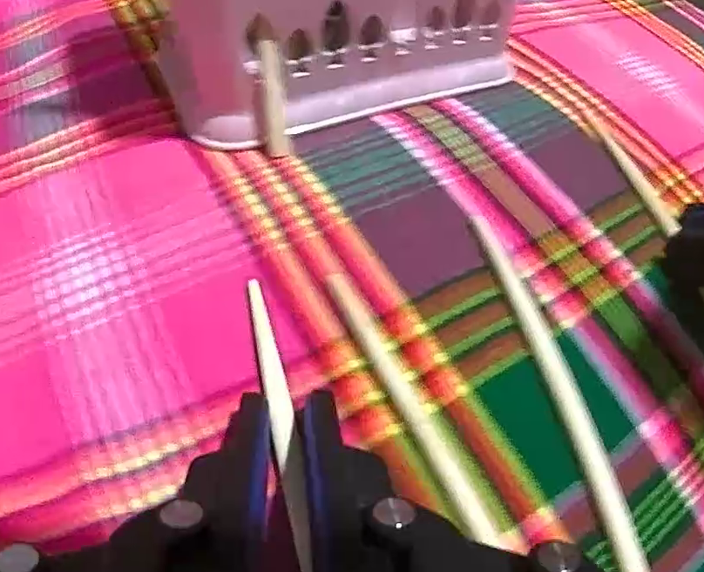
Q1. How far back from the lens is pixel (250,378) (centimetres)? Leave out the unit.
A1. 13.3

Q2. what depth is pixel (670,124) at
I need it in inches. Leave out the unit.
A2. 8.4

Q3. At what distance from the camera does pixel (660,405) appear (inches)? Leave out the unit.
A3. 5.3

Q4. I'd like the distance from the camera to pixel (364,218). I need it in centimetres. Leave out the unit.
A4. 16.5

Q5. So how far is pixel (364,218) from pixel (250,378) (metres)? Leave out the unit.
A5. 0.062

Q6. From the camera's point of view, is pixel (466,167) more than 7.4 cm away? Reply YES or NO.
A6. YES

